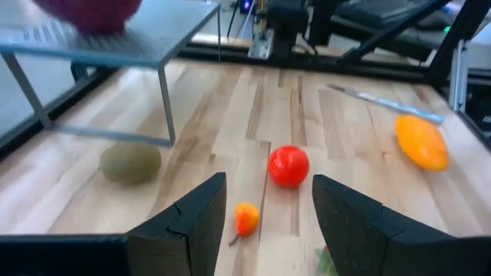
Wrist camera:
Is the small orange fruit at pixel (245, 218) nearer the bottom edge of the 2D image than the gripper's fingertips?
Yes
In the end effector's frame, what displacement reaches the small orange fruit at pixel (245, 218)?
1.3 cm left, then 11.4 cm down, then 12.4 cm forward
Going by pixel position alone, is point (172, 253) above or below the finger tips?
Below
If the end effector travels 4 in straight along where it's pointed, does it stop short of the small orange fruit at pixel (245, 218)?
Yes
